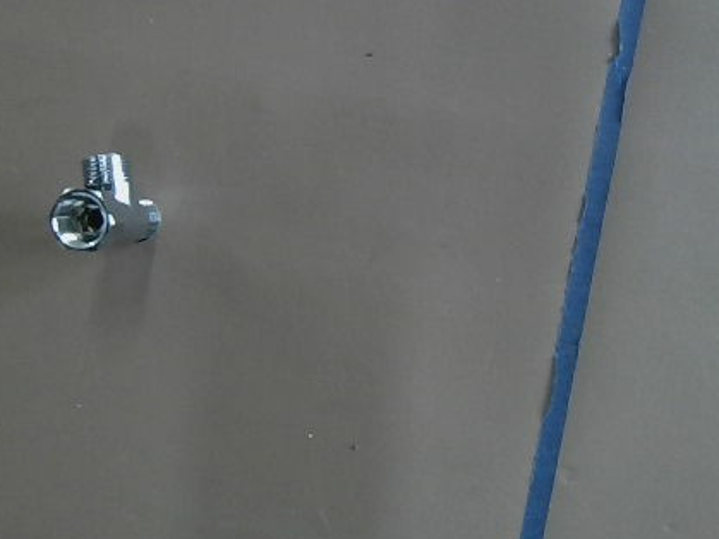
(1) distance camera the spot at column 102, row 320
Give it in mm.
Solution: About 375 mm.
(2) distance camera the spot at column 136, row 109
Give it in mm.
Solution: About 365 mm.
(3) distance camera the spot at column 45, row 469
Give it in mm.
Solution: About 384 mm.
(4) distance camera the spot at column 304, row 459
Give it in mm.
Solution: About 367 mm.
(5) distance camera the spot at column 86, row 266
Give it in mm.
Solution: About 374 mm.
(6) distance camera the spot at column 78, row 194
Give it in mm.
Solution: About 315 mm.
